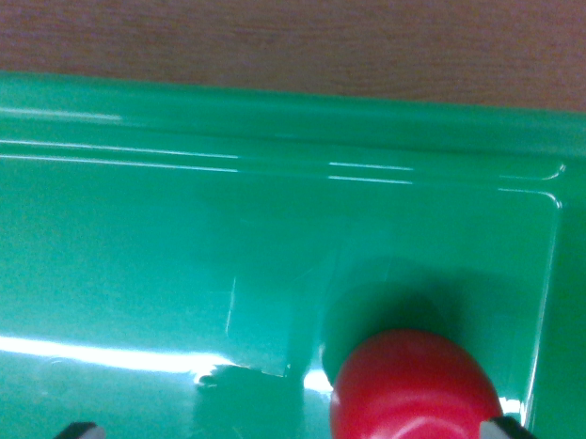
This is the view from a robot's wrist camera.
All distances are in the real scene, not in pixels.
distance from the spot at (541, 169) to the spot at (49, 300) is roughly 25.1 cm
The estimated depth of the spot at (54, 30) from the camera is 26.9 cm.
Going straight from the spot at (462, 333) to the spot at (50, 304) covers 21.1 cm.
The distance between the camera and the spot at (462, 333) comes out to 29.9 cm.
